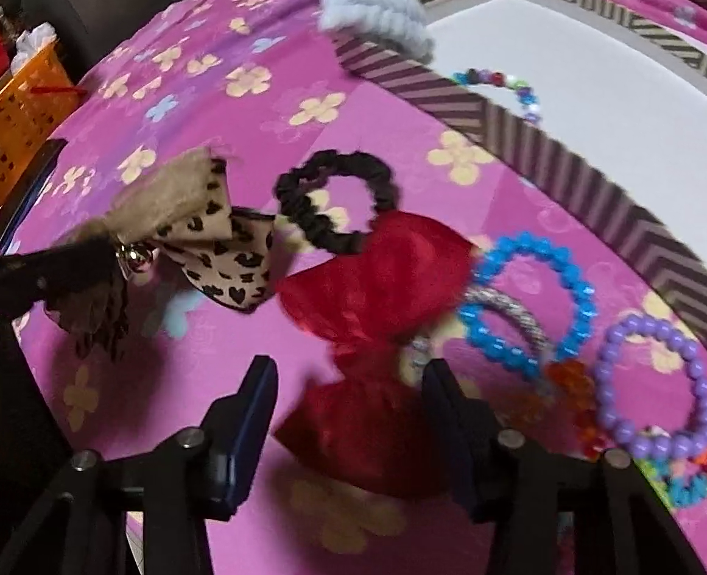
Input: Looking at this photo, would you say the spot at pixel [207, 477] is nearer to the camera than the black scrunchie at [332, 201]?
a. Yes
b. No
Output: a.
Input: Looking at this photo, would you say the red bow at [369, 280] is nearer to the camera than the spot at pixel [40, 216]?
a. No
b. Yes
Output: b.
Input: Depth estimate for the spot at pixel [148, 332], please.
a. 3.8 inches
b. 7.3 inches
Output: b.
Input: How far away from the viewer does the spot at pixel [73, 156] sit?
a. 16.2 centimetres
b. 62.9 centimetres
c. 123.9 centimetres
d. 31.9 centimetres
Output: d.
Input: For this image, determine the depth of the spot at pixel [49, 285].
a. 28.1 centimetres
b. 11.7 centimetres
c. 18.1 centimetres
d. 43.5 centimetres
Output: b.
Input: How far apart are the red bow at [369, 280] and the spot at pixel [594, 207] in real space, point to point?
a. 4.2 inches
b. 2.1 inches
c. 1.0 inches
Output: a.
